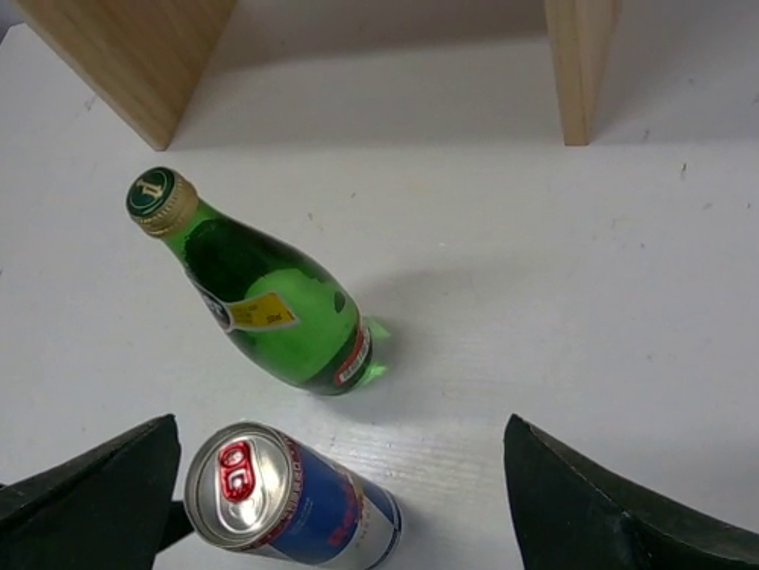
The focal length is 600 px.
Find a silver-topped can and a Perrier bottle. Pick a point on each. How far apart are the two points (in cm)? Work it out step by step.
Silver-topped can: pixel (264, 496), depth ≈ 23.2 cm
Perrier bottle: pixel (271, 296), depth ≈ 29.6 cm
Gap across the image ≈ 8.5 cm
Depth gap = 29.6 - 23.2 = 6.4 cm
Total distance = sqrt(gap across the image^2 + depth gap^2) = sqrt(8.5^2 + 6.4^2) = 10.6 cm
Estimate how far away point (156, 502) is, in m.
0.134
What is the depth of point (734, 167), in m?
0.343
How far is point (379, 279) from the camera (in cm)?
41.3
